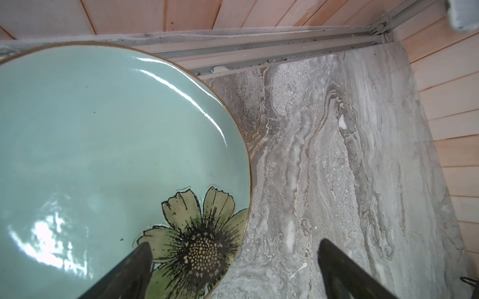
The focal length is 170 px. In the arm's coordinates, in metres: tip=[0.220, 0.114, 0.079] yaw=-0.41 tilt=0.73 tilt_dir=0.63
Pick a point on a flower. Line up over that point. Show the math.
Flower: at (203, 252)
Spot straight below the gripper: (204, 225)
Offset right in the picture ~ -0.001 m
Offset up in the picture ~ -0.020 m
Picture right, in the arm's axes = (cos(yaw), sin(yaw)) = (cos(-0.41), sin(-0.41)) = (0.917, -0.399)
Picture up, in the arm's axes = (-sin(yaw), cos(yaw)) = (0.399, 0.917)
Move = offset right * picture right + offset up * picture up = -0.001 * (0.917, -0.399) + (-0.020) * (0.399, 0.917) = (-0.009, -0.018) m
Target = tip + move = (0.220, 0.114) + (-0.009, -0.018) = (0.211, 0.096) m
Length of the move = sqrt((-0.009)**2 + (-0.018)**2) = 0.02012 m
Lined up before moving (within 0.02 m)? 0.02012 >= 0.02, so no
